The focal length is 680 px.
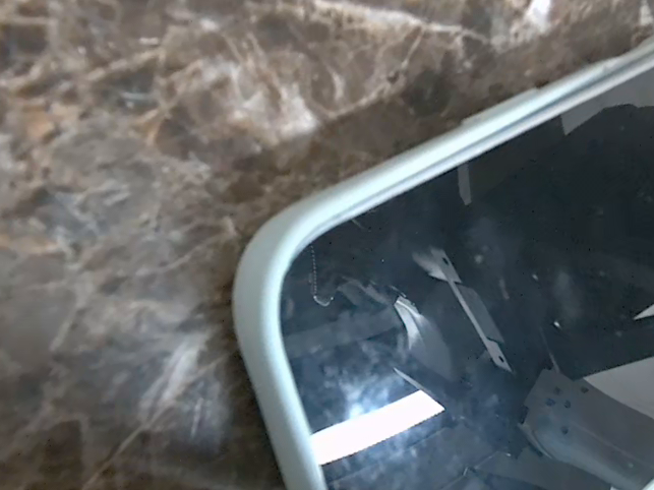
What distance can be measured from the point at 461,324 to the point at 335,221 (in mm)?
27

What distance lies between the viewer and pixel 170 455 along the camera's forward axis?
0.10 meters

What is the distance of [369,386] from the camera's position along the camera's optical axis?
0.10 meters

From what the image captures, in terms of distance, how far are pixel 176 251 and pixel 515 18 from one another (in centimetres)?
7.8

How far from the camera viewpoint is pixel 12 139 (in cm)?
8.2

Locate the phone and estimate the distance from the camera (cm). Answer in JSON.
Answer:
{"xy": [582, 324], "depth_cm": 11.8}

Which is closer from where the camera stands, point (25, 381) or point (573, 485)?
point (25, 381)

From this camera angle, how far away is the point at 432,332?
10.1 cm

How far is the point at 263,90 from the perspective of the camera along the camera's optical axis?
0.10 m

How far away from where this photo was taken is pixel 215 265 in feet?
0.32

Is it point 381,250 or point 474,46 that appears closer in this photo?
point 381,250

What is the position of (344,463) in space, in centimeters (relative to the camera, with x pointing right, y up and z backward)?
(0.2, -2.7, -9.5)

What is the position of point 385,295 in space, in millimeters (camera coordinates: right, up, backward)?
(8, -6, -96)

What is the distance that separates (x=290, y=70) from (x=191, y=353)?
0.04 m

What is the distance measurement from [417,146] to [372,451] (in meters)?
0.04

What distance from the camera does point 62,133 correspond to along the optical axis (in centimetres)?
8.5

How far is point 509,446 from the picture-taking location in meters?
0.11
